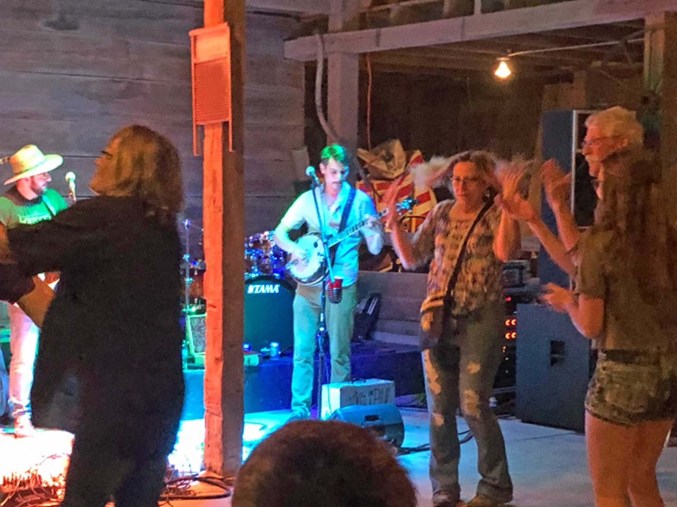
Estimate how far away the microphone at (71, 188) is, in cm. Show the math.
Edges: (70, 171), (71, 202)
Real span parallel to the image plane ≈ 22.6 cm
Span in the image = √((71 - 70)² + (202 - 171)²) = 31 px
Focal length ≈ 1100 px
Depth = focal length · real span / span in the image = 1100 · 22.6 / 31 = 801.9 cm
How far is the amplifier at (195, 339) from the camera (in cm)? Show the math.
Edges: (195, 313), (195, 366)
Real span parallel to the image plane ≈ 36.3 cm
Span in the image = 366 - 313 = 53 px
Depth = focal length · real span / span in the image = 1100 · 36.3 / 53 = 753.4 cm
